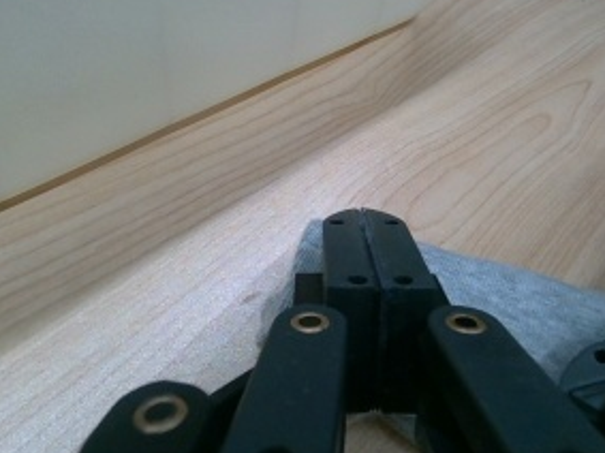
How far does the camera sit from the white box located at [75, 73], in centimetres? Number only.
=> 12.4
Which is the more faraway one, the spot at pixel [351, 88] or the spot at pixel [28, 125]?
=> spot at pixel [351, 88]
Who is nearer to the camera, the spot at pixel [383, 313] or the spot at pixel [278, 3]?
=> spot at pixel [383, 313]
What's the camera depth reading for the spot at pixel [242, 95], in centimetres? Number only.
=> 18.7
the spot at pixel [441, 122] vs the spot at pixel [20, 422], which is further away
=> spot at pixel [441, 122]
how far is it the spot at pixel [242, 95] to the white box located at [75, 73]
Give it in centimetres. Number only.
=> 7.4
